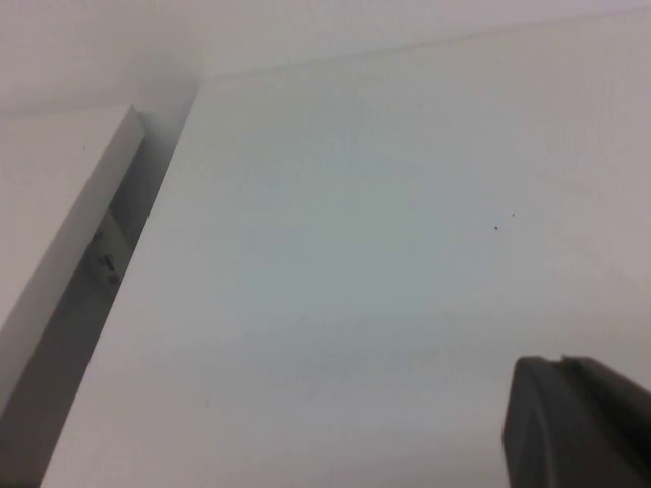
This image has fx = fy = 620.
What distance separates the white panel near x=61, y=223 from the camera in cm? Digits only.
46.3
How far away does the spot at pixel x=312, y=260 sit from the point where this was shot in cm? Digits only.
37.1
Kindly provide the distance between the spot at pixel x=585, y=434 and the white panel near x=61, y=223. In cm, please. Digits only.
44.6
